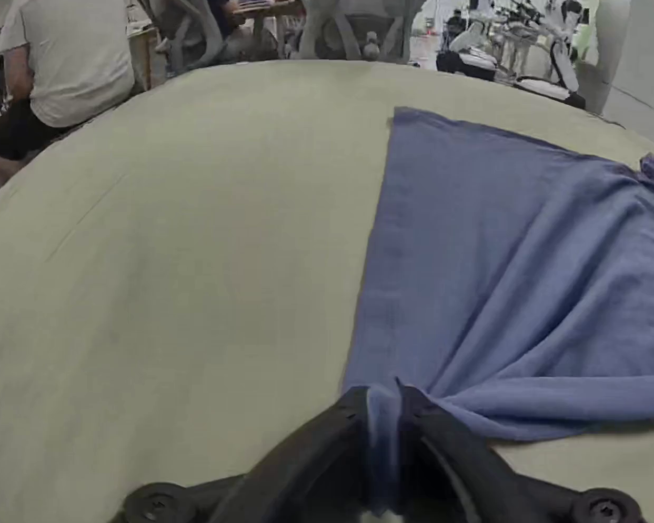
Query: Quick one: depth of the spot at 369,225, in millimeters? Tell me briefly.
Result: Somewhere near 218 mm.
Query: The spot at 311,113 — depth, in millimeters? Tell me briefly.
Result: I'd estimate 413 mm.
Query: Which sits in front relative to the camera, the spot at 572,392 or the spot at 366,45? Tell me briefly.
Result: The spot at 572,392, by the look of it.
